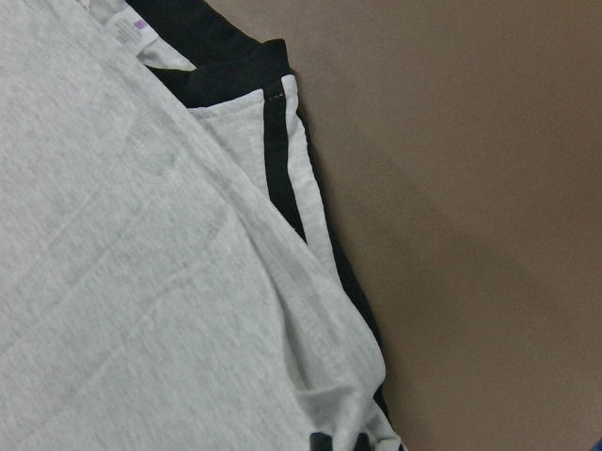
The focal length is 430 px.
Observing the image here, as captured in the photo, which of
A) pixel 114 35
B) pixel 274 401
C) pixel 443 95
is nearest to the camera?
pixel 274 401

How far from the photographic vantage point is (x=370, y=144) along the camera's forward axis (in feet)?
0.697

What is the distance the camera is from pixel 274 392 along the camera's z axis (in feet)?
0.622

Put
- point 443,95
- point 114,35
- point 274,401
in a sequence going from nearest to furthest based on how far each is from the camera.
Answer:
1. point 274,401
2. point 443,95
3. point 114,35

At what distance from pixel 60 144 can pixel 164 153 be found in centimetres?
6.1

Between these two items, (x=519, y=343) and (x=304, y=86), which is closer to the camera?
(x=519, y=343)

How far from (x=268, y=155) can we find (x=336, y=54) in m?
0.062

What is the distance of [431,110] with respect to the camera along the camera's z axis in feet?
0.691

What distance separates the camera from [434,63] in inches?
8.37

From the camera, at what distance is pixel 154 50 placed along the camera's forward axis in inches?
9.05

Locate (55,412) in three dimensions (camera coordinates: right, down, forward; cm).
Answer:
(-12.0, 9.2, 21.1)

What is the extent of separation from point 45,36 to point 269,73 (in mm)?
130

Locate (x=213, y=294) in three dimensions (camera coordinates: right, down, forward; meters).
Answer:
(-0.042, 0.033, 0.205)

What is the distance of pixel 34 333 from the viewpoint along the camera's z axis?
218 mm

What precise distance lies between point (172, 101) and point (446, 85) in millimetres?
136

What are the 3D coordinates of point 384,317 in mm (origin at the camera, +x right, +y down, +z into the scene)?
(38, 44, 204)

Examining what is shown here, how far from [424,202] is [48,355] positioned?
0.654 ft

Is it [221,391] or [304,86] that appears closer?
[221,391]

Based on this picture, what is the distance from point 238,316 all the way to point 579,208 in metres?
0.164

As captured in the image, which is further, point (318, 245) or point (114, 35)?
point (114, 35)

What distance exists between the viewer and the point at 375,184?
0.690ft

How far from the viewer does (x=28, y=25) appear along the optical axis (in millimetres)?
242

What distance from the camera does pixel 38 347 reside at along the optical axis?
0.712 feet
